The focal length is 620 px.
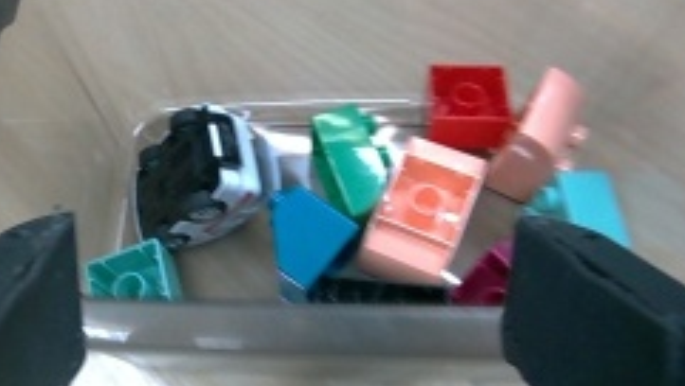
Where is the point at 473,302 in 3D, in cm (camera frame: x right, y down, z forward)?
(4.7, 4.1, 23.8)

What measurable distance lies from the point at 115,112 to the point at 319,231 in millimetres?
132

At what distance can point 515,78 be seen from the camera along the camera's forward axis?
0.312 meters

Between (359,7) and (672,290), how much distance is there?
10.80 inches

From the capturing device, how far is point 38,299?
74mm

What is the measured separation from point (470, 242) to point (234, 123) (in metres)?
0.111

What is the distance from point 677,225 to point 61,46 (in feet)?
0.850

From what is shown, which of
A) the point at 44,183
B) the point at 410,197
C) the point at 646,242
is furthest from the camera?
the point at 646,242

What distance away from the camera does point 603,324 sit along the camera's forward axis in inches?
3.14

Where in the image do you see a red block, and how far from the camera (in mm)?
[467, 103], 279 mm

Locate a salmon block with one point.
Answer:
(424, 208)

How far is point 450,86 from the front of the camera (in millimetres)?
283

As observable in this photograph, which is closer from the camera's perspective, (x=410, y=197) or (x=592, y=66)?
(x=410, y=197)

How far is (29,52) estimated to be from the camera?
0.642ft

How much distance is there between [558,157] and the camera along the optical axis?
0.816 ft

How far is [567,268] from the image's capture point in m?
0.086

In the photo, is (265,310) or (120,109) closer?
(265,310)

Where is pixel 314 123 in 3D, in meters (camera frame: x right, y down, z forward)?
(-0.012, -0.028, 0.252)

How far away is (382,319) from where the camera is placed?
12.2 centimetres

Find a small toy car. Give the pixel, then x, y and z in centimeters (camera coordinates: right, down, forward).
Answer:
[200,171], at (-5.3, -0.8, 22.3)
